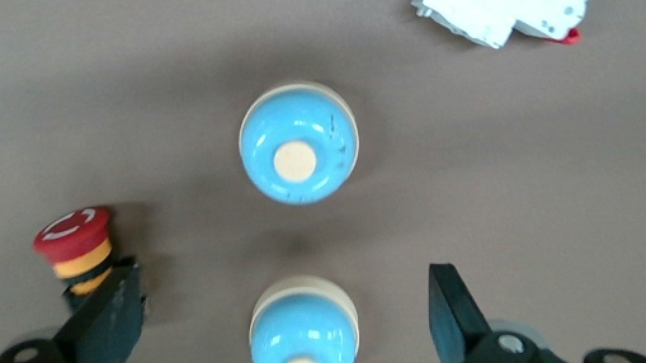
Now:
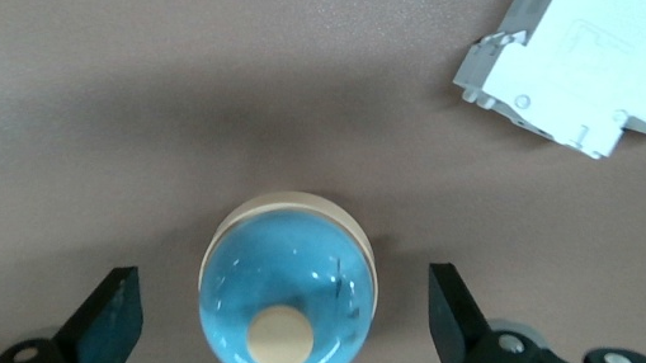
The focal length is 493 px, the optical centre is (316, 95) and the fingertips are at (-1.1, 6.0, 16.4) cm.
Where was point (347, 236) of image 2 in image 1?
[336, 105]
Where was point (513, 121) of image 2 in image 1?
[447, 27]
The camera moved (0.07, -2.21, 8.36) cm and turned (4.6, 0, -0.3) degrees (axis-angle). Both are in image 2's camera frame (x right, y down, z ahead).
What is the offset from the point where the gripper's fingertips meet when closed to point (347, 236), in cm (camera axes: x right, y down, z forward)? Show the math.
Same point in image 1: (336, 105)
Lens distortion: small
Corrected for the turn = (336, 105) rotated by (-4.6, 0, 0.3) degrees = (336, 145)
Parallax in y = 145 - 236 = -91 px
Pixels from centre = 145 - 95 = 50 px
Depth = (focal length · move down - pixels from centre · move ahead) / parallax = (493 · (-2.21) - 50 · 8.36) / (-91) = (-1089.53 - 418) / (-91) = -1507.53 / (-91) = 16.6 cm
Right of the camera = (x - centre x) · depth / focal length = (347 - 316) · 16.6 / 493 = 1.0 cm
Down from the camera = (y - centre y) · depth / focal length = (236 - 95) · 16.6 / 493 = 4.7 cm
From the fingertips = (right, down, depth) - fingertips = (1.0, 4.7, 16.6) - (-1.1, 6.0, 16.4) = (2.1, -1.3, 0.2) cm
If I closed now, would that point be between the fingertips? maybe
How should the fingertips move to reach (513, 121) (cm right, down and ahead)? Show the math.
Same point in image 1: (447, 27)
Lens distortion: small
Corrected for the turn = (447, 27) rotated by (-4.6, 0, 0.3) degrees = (446, 68)
Parallax in x = 446 - 513 = -67 px
Pixels from centre = 446 - 316 = 130 px
Depth = (focal length · move right - pixels from centre · move ahead) / parallax = (493 · 0.07 - 130 · 8.36) / (-67) = (34.51 - 1086.8) / (-67) = -1052.29 / (-67) = 15.7 cm
Right of the camera = (x - centre x) · depth / focal length = (513 - 316) · 15.7 / 493 = 6.3 cm
Down from the camera = (y - centre y) · depth / focal length = (121 - 95) · 15.7 / 493 = 0.8 cm
From the fingertips = (right, down, depth) - fingertips = (6.3, 0.8, 15.7) - (-1.1, 6.0, 16.4) = (7.4, -5.2, -0.7) cm
If I closed now, would that point be between the fingertips? no
